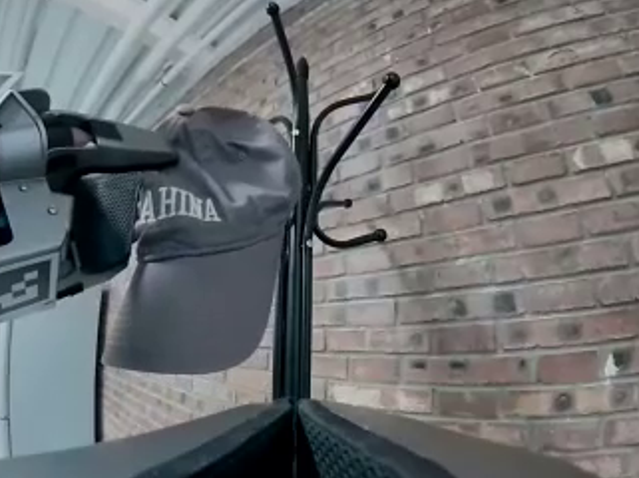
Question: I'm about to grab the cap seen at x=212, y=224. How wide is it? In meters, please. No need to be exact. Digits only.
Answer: 0.10

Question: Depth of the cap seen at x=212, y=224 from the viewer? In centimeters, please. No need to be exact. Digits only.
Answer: 20

